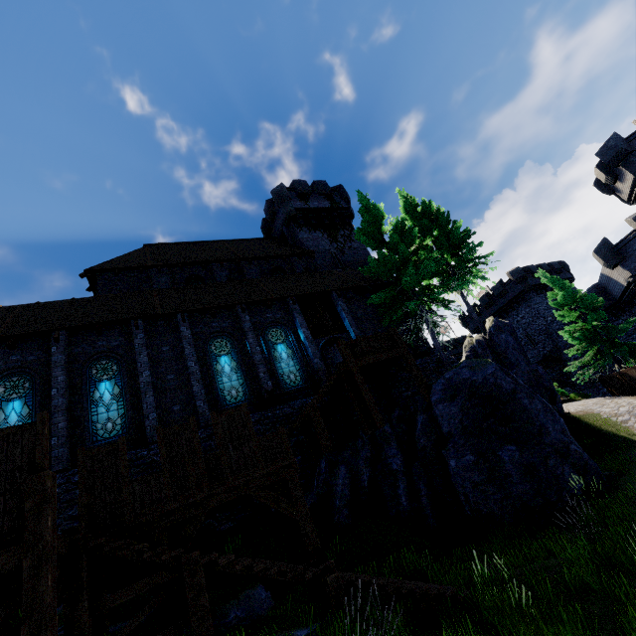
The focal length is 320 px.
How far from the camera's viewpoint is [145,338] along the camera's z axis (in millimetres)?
15156

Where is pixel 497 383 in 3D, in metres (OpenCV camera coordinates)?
(7.32, 2.66, 12.98)

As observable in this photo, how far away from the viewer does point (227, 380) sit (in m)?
15.2

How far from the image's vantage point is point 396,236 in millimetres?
17625

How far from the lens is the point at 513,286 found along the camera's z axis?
40.2 metres

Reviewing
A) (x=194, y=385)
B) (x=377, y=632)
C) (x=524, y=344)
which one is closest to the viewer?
(x=377, y=632)

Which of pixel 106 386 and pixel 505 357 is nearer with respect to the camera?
pixel 106 386

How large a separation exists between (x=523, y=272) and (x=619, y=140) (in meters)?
17.5

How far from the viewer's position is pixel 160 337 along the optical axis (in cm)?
1540

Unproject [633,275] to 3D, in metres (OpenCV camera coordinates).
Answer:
(23.89, -3.20, 24.08)

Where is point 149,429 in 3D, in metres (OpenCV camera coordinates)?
(-6.71, 4.45, 12.66)

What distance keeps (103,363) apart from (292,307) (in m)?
9.40

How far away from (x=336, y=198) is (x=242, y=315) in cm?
1909

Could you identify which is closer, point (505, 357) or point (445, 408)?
point (445, 408)

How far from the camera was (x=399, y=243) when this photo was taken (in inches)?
671

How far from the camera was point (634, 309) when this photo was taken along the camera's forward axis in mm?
31234

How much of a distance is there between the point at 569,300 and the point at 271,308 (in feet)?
74.6

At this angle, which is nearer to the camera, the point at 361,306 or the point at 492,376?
the point at 492,376

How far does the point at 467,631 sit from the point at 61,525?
12.0 meters

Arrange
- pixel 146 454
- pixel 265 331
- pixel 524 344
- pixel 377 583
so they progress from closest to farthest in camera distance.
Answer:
pixel 377 583, pixel 146 454, pixel 265 331, pixel 524 344

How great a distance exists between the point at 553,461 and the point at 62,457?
1802 cm

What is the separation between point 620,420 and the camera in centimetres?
1661

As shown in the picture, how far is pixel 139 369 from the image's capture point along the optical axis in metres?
13.9
